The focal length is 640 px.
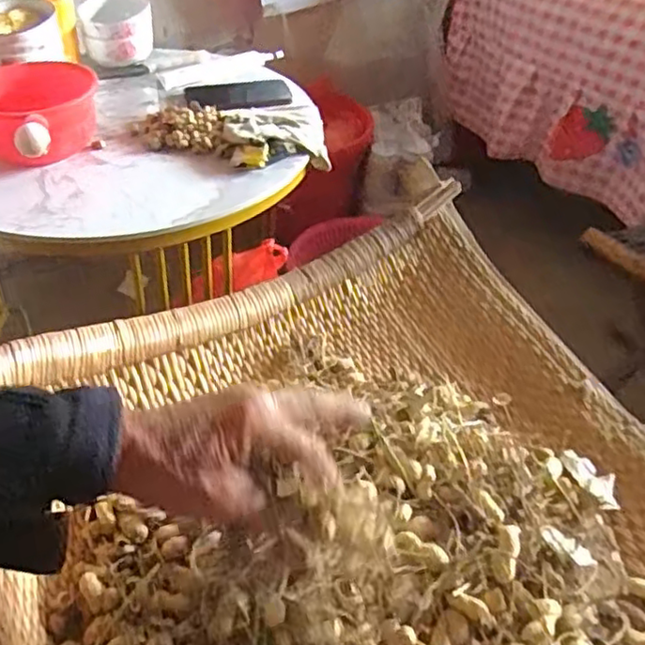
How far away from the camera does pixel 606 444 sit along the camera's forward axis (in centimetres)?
66.3

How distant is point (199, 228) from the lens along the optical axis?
73.2 centimetres

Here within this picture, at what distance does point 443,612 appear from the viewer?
476 millimetres

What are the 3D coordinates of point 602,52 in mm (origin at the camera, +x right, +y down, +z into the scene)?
(494, -495, 1216)

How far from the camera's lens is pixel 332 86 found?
4.512ft

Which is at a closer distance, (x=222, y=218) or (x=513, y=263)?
(x=222, y=218)

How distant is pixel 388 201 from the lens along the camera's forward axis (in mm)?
1333

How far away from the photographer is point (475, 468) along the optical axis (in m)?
0.55

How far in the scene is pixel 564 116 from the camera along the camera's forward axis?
1.32 metres

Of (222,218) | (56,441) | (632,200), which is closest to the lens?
(56,441)

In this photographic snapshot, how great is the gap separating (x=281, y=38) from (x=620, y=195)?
0.72 meters

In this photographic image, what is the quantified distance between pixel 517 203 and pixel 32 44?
1043mm

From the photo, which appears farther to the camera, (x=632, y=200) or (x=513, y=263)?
(x=513, y=263)

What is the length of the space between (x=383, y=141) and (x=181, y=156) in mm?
595

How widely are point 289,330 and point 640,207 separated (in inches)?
32.34

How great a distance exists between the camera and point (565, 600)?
1.625 ft

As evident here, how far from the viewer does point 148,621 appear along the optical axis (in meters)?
0.47

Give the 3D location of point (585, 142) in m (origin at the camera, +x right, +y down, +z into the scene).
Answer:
(0.497, -0.358, 1.320)

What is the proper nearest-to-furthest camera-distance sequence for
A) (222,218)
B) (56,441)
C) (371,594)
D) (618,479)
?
(56,441) < (371,594) < (618,479) < (222,218)

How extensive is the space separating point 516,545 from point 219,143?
1.902 ft

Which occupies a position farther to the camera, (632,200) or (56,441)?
(632,200)

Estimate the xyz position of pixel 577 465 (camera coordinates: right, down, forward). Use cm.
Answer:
(22.4, 12.5, 65.0)

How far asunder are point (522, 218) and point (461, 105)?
0.32 m
